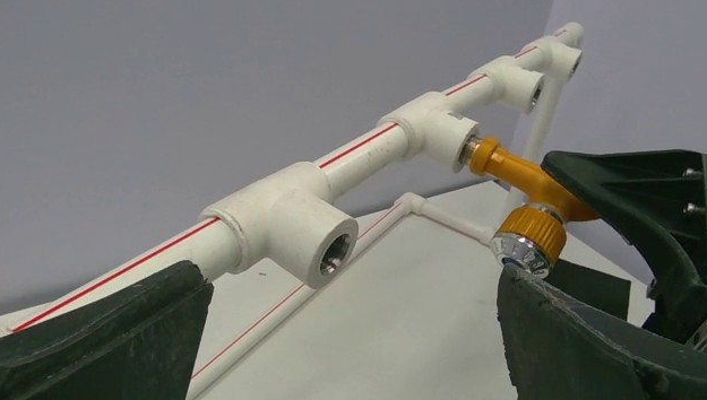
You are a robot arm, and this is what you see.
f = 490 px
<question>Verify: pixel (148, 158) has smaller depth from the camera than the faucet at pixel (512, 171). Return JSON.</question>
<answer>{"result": false}</answer>
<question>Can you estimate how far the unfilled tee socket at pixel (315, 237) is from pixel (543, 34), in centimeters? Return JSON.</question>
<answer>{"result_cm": 87.2}</answer>
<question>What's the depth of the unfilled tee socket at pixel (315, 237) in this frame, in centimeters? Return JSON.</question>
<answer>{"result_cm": 21.5}</answer>
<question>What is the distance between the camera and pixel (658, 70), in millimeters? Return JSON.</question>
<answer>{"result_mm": 768}</answer>
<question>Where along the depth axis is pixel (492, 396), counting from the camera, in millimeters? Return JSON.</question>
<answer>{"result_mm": 601}</answer>
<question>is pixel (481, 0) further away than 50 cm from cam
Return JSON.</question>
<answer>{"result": true}</answer>
